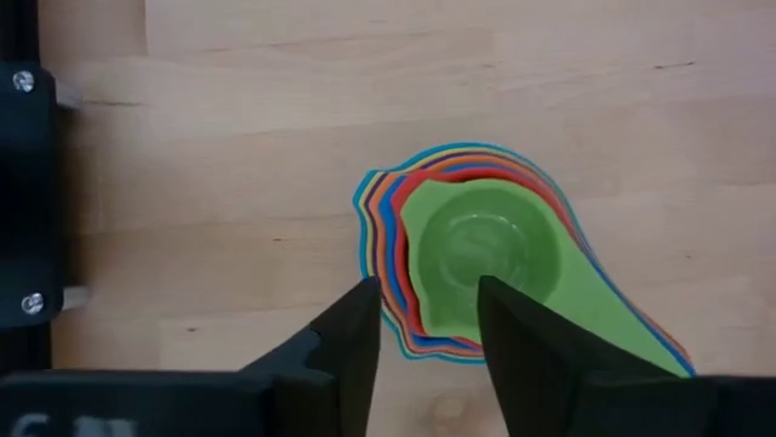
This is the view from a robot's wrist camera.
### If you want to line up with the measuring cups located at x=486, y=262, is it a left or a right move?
right

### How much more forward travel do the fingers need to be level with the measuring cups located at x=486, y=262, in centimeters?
about 2.3 centimeters

